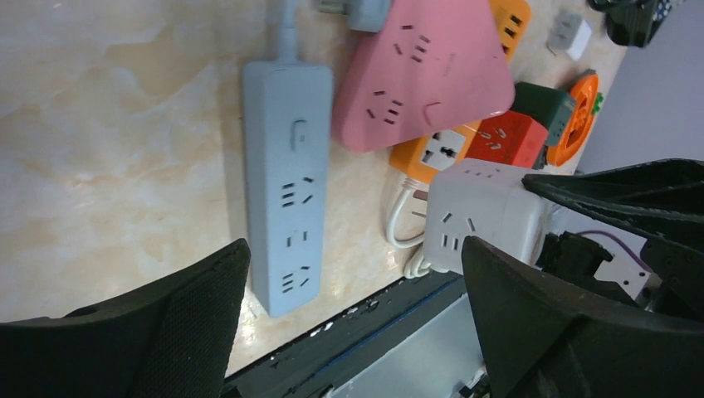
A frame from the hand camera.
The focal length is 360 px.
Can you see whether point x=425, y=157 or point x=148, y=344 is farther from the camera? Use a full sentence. Between point x=148, y=344 and point x=425, y=157, the one that lies farther from the camera is point x=425, y=157.
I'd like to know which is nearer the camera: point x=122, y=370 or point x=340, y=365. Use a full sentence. The nearer to the camera, of point x=122, y=370 and point x=340, y=365, is point x=122, y=370.
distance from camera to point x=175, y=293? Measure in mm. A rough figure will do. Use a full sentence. From the viewpoint of this photo, point x=175, y=293 is 88 mm away.
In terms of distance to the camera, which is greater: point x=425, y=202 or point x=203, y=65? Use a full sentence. Comparing point x=425, y=202 with point x=203, y=65, the object at greater depth is point x=425, y=202.
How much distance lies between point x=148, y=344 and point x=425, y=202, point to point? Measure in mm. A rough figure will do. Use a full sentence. Measured in 3D, the distance from point x=148, y=344 to point x=425, y=202 is 333 mm.
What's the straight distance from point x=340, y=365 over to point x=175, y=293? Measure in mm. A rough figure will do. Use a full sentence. The vector from point x=340, y=365 to point x=175, y=293 has a length of 352 mm.
